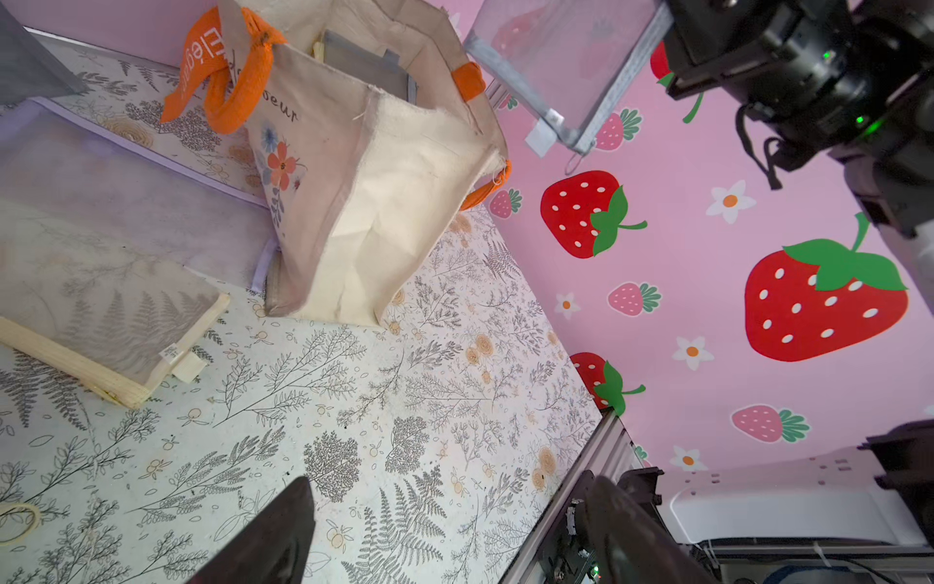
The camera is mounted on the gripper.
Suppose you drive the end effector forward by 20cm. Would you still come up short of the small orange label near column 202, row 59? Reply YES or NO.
YES
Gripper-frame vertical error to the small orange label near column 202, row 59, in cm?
Shift 14.2cm up.
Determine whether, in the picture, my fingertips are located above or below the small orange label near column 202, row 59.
The fingertips appear below the small orange label near column 202, row 59 in the picture.
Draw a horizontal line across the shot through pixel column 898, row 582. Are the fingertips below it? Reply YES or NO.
NO.
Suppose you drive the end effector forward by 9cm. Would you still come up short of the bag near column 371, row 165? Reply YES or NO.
YES
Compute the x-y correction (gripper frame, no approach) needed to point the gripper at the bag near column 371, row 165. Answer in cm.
You'd move 6.7cm left and 6.2cm up.
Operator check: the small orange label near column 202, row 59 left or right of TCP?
I'm going with left.
